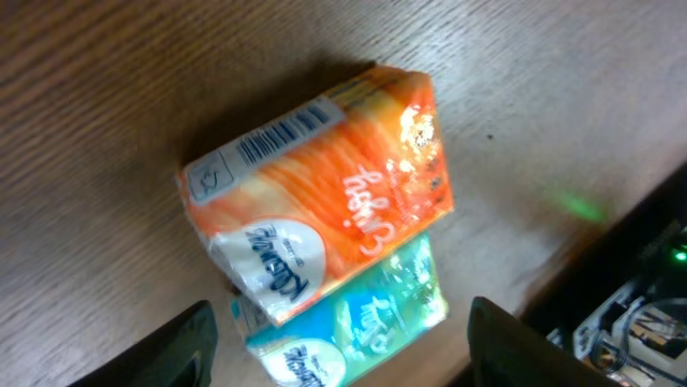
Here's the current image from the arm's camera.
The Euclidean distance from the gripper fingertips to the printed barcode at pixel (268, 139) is 2.1 inches.
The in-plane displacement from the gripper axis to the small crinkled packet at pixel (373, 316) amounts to 0.5 inches to the right and 1.0 inches down.
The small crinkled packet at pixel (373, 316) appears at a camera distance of 5.1 inches.
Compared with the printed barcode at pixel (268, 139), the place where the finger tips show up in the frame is lower.
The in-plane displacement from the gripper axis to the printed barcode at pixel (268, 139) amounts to 0.8 inches to the left and 1.7 inches up.
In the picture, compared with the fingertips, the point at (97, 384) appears lower.
